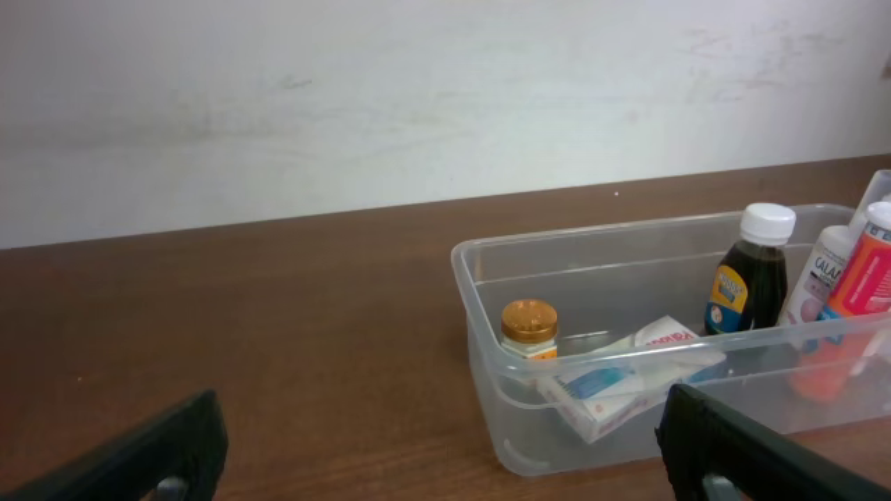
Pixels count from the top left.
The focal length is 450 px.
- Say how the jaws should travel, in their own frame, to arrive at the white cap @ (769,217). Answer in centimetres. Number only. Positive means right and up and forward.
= (+21.9, -4.1, +21.4)
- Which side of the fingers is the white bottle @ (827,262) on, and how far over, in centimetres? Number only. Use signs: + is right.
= +27.2
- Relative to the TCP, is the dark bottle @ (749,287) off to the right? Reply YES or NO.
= YES
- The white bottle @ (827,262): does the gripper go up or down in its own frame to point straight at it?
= down
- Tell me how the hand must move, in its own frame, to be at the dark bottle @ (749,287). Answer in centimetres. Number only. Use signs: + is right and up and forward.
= (+21.8, -9.3, +20.9)
